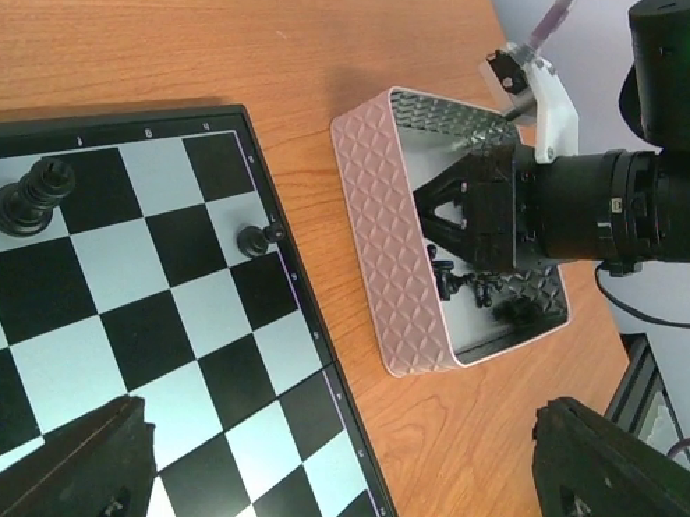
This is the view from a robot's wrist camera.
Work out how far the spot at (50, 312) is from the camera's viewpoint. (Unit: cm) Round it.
19

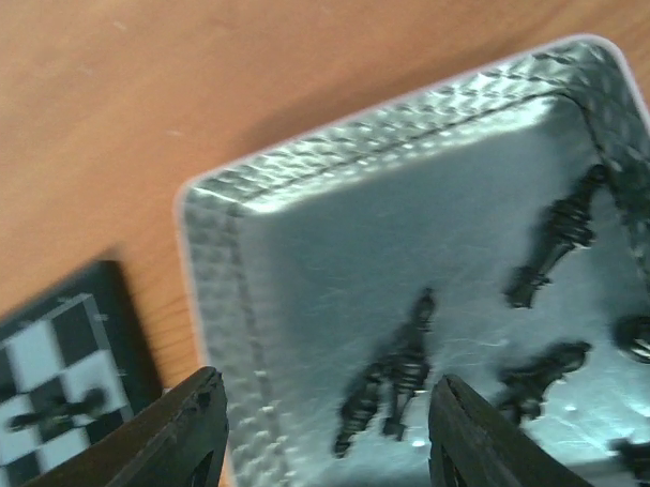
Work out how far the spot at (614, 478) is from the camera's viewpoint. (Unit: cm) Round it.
16

